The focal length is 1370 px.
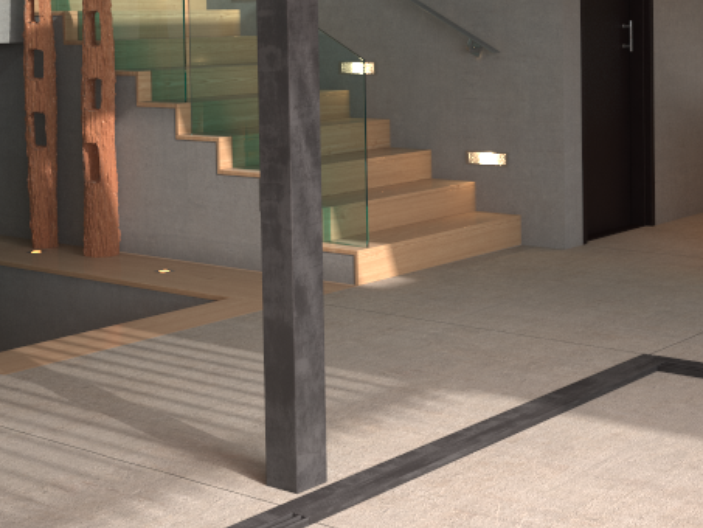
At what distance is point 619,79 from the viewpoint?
826 centimetres

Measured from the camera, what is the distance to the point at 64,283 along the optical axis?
7519 millimetres

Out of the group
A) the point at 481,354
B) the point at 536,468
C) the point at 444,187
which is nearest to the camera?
the point at 536,468

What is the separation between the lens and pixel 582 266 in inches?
283

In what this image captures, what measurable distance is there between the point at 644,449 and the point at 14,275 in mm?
4499

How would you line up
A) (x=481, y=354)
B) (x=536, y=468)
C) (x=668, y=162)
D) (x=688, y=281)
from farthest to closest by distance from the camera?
1. (x=668, y=162)
2. (x=688, y=281)
3. (x=481, y=354)
4. (x=536, y=468)

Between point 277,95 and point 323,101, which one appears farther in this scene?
point 323,101

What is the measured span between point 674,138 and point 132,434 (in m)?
5.01

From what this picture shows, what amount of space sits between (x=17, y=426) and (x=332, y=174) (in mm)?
2667

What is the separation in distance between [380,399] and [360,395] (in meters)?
0.10

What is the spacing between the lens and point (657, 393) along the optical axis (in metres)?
4.88

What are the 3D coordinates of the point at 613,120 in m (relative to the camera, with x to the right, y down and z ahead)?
(1.60, -0.86, 8.25)

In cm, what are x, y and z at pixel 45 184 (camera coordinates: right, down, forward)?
(-178, -47, 816)

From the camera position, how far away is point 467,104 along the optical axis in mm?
8004

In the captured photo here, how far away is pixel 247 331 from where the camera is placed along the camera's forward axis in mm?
5955

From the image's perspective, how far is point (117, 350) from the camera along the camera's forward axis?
225 inches

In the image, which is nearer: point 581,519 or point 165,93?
point 581,519

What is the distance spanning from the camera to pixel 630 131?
8.39 m

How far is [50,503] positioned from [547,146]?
437 centimetres

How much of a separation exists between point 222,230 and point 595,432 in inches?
134

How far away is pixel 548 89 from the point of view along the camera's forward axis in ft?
25.0

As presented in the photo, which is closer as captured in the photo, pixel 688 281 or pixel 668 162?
pixel 688 281

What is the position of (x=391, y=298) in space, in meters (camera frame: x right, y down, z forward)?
(0.19, 0.16, 6.52)
